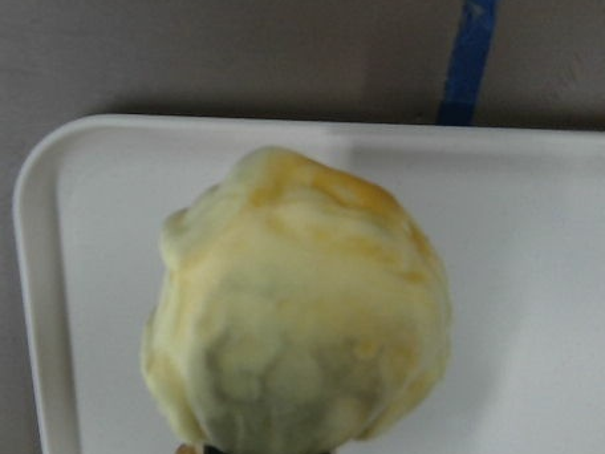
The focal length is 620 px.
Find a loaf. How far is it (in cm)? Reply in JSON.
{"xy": [299, 323], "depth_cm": 13.3}
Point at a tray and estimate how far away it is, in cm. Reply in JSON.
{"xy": [531, 348], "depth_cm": 20.7}
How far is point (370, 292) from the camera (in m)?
0.135
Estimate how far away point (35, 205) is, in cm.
20.4
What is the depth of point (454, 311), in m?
0.206
